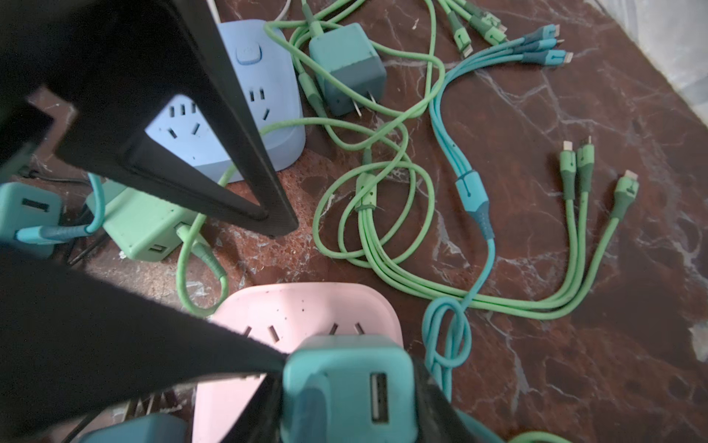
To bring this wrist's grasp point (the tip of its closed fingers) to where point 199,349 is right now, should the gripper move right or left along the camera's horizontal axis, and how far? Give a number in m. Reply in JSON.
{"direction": "left", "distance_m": 0.027}

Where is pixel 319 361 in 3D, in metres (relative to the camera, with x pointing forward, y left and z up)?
(0.075, 0.008, -0.039)

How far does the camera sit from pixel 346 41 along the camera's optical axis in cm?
17.1

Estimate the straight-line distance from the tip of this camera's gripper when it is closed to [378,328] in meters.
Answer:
0.034

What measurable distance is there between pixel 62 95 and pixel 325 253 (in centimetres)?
11.8

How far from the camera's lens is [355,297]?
126mm

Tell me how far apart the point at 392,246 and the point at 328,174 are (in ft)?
0.210

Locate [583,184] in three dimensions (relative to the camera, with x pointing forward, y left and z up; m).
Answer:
(0.169, -0.161, 0.024)

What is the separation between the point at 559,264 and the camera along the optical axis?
0.161 meters

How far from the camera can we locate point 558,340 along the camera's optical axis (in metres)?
0.150

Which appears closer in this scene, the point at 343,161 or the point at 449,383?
the point at 449,383

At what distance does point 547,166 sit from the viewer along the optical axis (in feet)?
0.584

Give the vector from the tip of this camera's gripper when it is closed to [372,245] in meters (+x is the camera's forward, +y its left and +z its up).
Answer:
(0.060, -0.018, 0.037)

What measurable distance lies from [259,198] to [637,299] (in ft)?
0.755

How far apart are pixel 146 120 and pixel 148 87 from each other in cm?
1.1

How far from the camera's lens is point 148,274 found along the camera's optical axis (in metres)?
0.159

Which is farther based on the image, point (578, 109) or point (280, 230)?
point (578, 109)

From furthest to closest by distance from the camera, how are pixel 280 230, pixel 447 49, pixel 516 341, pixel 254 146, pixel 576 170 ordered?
pixel 447 49 > pixel 576 170 > pixel 516 341 > pixel 280 230 > pixel 254 146

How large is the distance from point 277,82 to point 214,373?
0.155 metres

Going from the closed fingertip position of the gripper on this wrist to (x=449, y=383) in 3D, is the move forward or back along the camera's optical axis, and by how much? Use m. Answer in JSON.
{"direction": "forward", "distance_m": 0.036}

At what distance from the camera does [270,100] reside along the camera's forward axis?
0.506 ft

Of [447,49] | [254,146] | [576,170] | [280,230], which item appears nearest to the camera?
[254,146]

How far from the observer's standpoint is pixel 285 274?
159 millimetres

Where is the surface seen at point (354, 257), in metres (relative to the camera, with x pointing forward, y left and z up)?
(0.156, -0.006, -0.021)

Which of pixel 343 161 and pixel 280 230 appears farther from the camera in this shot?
pixel 343 161

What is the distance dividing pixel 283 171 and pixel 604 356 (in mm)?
227

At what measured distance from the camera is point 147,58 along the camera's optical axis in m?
0.062
